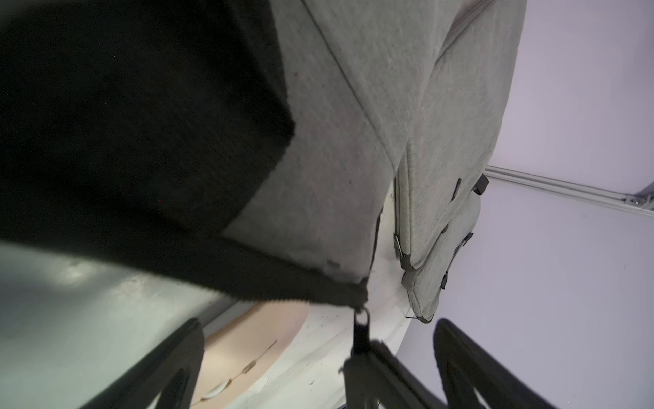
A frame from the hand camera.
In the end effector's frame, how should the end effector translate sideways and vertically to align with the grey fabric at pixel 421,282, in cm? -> 17.9 cm to the right, then 22.2 cm down
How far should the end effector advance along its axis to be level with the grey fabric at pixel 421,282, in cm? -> around 24.8 cm
